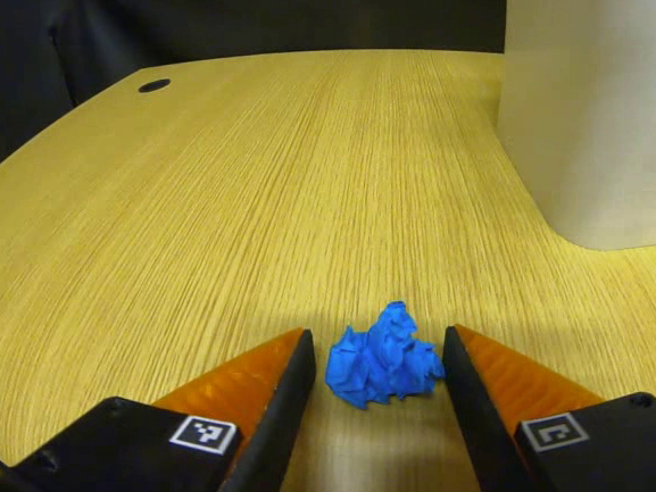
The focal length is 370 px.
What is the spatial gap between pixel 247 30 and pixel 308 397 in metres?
0.604

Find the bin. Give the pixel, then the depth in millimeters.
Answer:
(644, 51), 85 millimeters

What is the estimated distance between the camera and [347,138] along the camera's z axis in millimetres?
289

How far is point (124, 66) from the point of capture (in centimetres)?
57.0

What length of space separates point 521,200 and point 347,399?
0.173m

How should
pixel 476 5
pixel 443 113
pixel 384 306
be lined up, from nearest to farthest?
pixel 384 306
pixel 443 113
pixel 476 5

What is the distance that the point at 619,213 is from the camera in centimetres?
14.9

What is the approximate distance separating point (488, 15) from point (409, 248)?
0.487 m

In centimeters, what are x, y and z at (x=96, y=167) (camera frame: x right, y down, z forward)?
(-22.6, -7.3, 29.0)

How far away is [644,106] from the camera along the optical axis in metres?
0.103

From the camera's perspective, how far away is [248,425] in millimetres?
92

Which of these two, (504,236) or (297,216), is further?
(297,216)

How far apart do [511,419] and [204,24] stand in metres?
0.687

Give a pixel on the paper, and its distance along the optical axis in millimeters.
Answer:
[383, 365], 141 millimeters

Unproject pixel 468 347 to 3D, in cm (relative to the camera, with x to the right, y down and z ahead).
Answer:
(5.2, 4.6, 12.7)

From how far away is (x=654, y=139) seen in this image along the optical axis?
11.3cm

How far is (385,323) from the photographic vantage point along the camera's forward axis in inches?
6.02

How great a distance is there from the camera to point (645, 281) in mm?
148

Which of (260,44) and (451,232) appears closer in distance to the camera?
(451,232)
